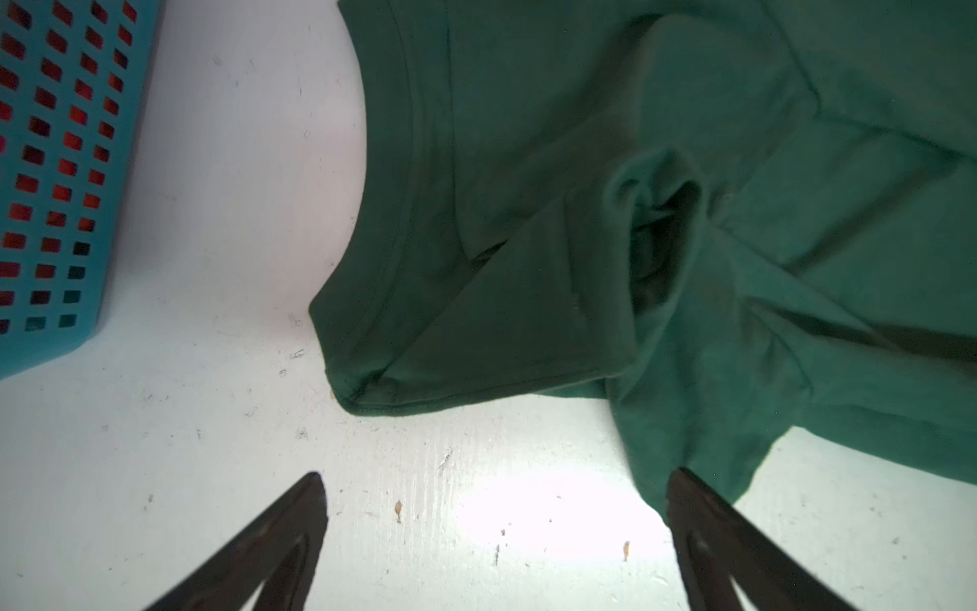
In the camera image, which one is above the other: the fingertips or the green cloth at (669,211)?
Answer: The green cloth at (669,211)
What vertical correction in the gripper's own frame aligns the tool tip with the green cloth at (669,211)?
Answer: Up by 5.9 centimetres
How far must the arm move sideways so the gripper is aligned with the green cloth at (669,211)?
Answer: Right by 6.7 centimetres
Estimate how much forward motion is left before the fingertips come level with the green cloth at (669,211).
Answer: 6.4 centimetres
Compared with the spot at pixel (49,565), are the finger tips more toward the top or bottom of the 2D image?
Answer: Top
